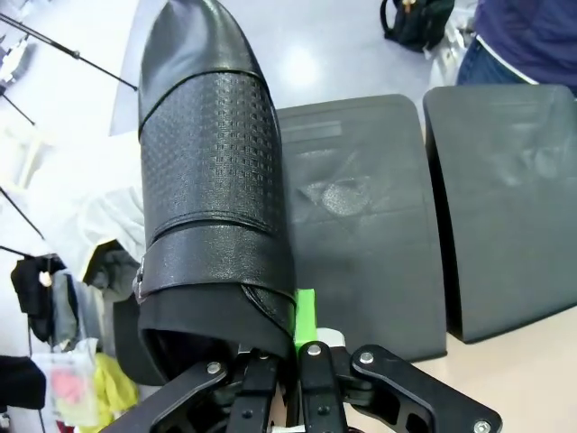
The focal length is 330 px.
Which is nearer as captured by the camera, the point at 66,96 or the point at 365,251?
the point at 365,251

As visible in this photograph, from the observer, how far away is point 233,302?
0.352 ft

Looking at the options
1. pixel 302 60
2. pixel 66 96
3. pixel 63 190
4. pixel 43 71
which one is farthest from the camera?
pixel 43 71

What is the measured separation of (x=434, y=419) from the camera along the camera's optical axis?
0.071 m

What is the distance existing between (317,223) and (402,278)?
9.1cm

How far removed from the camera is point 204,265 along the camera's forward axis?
10.9 centimetres

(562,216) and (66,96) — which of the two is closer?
(562,216)

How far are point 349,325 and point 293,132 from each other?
0.596 ft

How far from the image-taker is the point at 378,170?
28.3cm

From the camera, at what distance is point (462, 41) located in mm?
1314

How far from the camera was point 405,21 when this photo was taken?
1.369m

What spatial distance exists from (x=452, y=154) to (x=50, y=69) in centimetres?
302.7

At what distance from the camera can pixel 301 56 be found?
62.71 inches

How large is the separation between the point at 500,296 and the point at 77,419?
5.265ft

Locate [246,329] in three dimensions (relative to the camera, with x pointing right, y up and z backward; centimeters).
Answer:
(-1.4, -3.6, -10.5)

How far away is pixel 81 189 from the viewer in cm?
65.5

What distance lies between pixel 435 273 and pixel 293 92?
4.738 feet

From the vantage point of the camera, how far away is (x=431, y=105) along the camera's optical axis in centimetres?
28.1

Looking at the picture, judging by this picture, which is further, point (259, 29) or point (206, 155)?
point (259, 29)

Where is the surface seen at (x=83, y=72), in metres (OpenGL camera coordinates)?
(-1.499, 1.086, -1.874)

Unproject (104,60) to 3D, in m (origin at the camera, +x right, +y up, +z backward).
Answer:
(-1.298, 1.129, -1.841)

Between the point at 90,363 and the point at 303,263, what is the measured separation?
131.4cm

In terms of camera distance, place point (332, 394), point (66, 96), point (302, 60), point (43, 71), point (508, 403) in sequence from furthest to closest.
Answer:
point (43, 71) → point (66, 96) → point (302, 60) → point (508, 403) → point (332, 394)
